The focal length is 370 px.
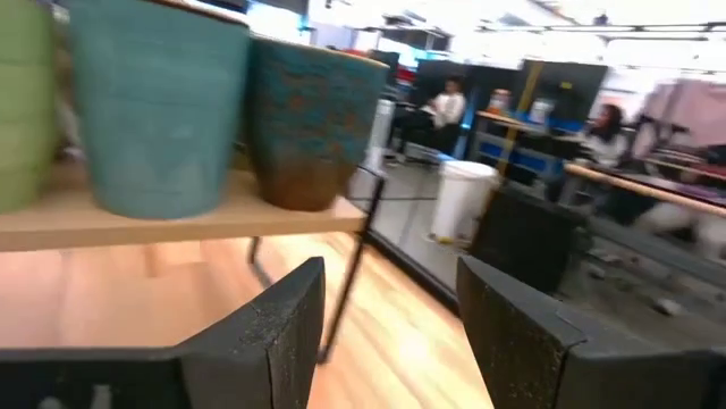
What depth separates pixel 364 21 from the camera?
475.1cm

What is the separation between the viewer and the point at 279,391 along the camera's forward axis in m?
0.07

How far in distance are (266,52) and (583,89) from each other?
12.525 feet

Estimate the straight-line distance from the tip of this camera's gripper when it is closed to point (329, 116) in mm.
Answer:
153

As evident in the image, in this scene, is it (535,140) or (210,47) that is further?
(535,140)

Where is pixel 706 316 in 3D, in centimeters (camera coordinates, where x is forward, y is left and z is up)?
(253.6, -241.7, -75.1)

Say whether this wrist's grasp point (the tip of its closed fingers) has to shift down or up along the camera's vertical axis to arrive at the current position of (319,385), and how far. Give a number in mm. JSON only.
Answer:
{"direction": "down", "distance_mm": 127}

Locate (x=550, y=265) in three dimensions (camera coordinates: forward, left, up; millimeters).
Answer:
(2255, -1180, -351)

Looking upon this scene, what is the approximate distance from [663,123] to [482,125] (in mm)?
1493

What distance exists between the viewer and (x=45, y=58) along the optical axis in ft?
0.59

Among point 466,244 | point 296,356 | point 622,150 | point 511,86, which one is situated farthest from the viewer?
point 511,86

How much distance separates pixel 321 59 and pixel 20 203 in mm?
184

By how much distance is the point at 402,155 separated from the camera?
4.70 m

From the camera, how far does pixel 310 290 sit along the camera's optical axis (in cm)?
8.4

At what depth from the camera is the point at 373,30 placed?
15.408 ft

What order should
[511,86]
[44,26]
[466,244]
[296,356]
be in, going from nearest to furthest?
[296,356]
[44,26]
[466,244]
[511,86]

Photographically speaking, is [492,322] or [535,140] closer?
[492,322]

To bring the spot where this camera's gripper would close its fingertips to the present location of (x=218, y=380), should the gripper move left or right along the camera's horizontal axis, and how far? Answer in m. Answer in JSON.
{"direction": "left", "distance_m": 0.027}

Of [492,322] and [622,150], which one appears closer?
[492,322]

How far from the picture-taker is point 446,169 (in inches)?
107.03

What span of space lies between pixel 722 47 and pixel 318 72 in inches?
171.81

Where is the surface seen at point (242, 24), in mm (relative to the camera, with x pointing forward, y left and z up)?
(202, 65, 102)

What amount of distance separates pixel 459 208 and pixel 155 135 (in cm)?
268.3

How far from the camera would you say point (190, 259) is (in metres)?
0.43

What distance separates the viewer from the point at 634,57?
3.43 metres

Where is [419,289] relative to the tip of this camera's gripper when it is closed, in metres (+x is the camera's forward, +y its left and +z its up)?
(0.376, -0.068, -0.088)

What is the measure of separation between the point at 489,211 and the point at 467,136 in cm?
161.2
